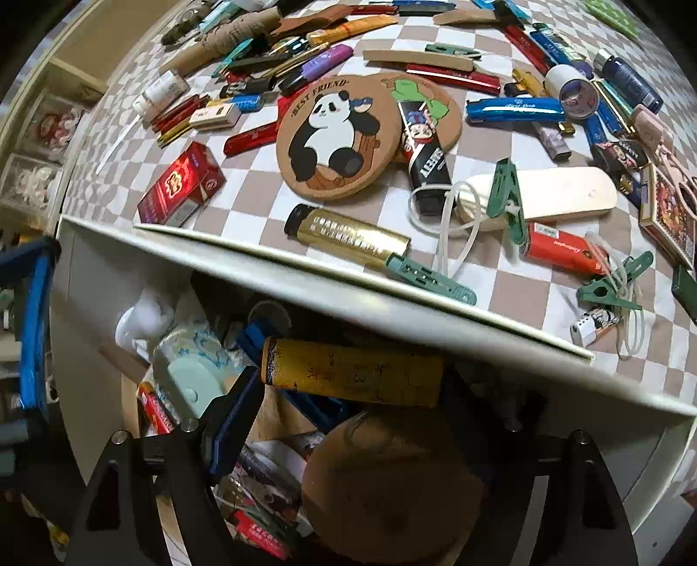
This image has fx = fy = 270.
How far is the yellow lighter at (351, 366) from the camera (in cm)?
11.7
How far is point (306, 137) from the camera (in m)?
0.162
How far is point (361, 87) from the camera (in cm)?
13.7
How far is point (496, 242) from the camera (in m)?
0.145
